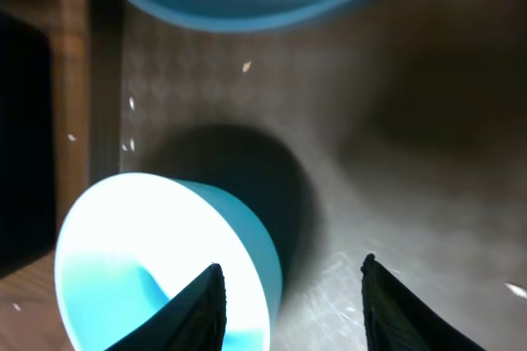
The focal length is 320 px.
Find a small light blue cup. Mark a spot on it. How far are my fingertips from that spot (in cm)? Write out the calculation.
Where the fingertips would meet: pixel (286, 289), depth ≈ 9.5 cm
Small light blue cup: pixel (152, 225), depth ≈ 18.5 cm
Ahead = object depth - fingertip depth = 18.5 - 9.5 = 9.0 cm
Right of the fingertips ≈ -7.9 cm
Down from the fingertips ≈ -0.4 cm
Total distance = √(ahead² + right² + down²) = √(9.0² + (-7.9)² + (-0.4)²) = 12.0 cm
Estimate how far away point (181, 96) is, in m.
0.18
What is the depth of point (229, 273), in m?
0.18
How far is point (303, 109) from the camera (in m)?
0.16
